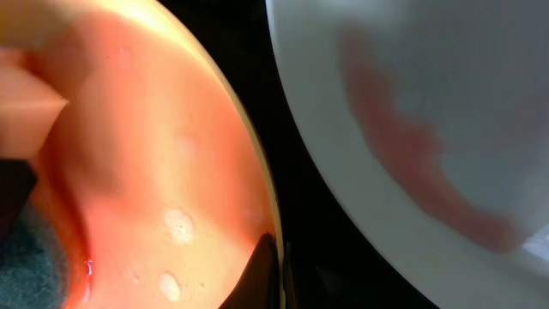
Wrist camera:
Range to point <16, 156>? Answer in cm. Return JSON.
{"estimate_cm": 10.7}
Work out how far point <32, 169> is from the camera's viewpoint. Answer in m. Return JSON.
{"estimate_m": 0.115}
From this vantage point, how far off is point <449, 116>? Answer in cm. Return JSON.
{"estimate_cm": 7.2}
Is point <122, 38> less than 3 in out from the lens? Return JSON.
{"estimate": false}
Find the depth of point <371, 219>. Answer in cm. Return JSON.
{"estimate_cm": 7.9}
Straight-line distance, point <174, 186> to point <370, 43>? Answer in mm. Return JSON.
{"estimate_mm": 83}
